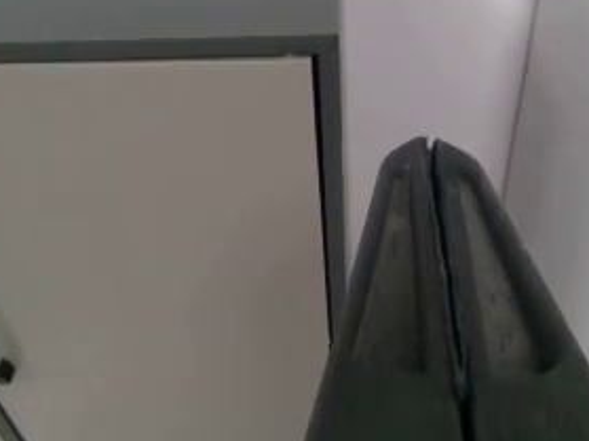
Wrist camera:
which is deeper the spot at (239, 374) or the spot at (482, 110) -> the spot at (482, 110)
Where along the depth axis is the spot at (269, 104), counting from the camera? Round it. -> That's 35 cm.
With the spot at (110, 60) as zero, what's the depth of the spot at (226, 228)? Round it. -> 7 cm more distance.
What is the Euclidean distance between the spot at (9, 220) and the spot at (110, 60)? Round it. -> 13 cm or so.
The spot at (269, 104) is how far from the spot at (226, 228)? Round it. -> approx 9 cm
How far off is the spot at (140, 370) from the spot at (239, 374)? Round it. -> 7 cm
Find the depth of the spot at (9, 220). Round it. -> Roughly 41 cm.
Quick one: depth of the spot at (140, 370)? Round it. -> Around 51 cm.
